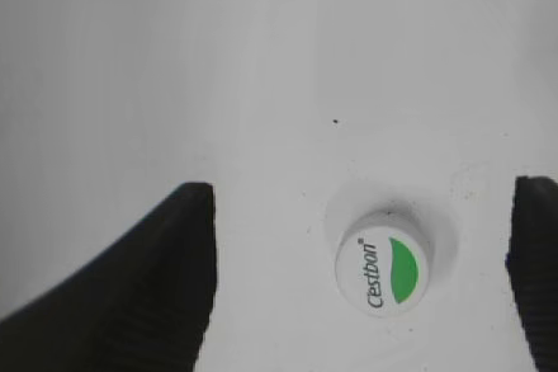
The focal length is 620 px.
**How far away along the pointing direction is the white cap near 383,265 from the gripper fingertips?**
~59 millimeters

